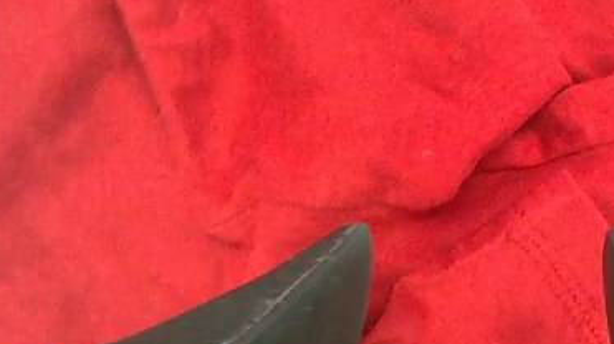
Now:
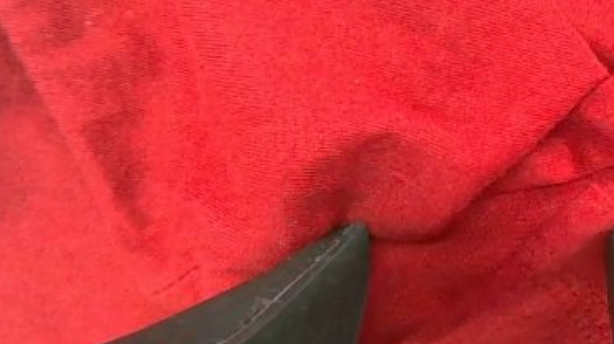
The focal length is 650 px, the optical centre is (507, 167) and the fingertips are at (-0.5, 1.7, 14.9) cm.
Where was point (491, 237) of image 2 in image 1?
[478, 205]
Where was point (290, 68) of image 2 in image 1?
[346, 57]
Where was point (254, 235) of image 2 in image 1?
[296, 186]
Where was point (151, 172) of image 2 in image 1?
[217, 132]
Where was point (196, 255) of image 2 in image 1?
[247, 198]
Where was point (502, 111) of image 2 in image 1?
[499, 99]
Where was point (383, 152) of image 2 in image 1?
[409, 125]
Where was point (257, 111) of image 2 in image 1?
[313, 88]
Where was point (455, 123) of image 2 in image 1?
[465, 105]
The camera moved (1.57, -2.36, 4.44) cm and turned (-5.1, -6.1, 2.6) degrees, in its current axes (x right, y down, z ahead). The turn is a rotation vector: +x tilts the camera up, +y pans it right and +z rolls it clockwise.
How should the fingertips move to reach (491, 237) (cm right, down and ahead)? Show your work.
Match in image 1: (478, 205)
Lens distortion: small
Without the rotation = (478, 205) rotated by (5.1, 6.1, -2.6) degrees = (548, 147)
Parallax in y = 147 - 237 = -90 px
Pixels from centre = 147 - 167 = -20 px
Depth = (focal length · move down - pixels from centre · move ahead) / parallax = (650 · (-2.36) - (-20) · 4.44) / (-90) = (-1534 - (-88.8)) / (-90) = -1445.2 / (-90) = 16.1 cm
Right of the camera = (x - centre x) · depth / focal length = (491 - 507) · 16.1 / 650 = -0.4 cm
Down from the camera = (y - centre y) · depth / focal length = (237 - 167) · 16.1 / 650 = 1.7 cm
Offset = (right, down, depth) - fingertips = (-0.4, 1.7, 16.1) - (-0.5, 1.7, 14.9) = (0.1, 0.0, 1.2) cm
Would closing now pinch that exact spot? maybe
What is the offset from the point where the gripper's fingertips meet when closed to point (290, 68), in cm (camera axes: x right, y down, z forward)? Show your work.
Match in image 1: (346, 57)
Lens distortion: small
Without the rotation = (346, 57) rotated by (5.1, 6.1, -2.6) degrees = (409, 5)
Parallax in x = 409 - 290 = 119 px
Pixels from centre = 409 - 507 = -98 px
Depth = (focal length · move right - pixels from centre · move ahead) / parallax = (650 · 1.57 - (-98) · 4.44) / 119 = (1020.5 - (-435.12)) / 119 = 1455.62 / 119 = 12.2 cm
Right of the camera = (x - centre x) · depth / focal length = (290 - 507) · 12.2 / 650 = -4.1 cm
Down from the camera = (y - centre y) · depth / focal length = (68 - 167) · 12.2 / 650 = -1.9 cm
Offset = (right, down, depth) - fingertips = (-4.1, -1.9, 12.2) - (-0.5, 1.7, 14.9) = (-3.6, -3.6, -2.7) cm
Would closing now pinch that exact spot? no
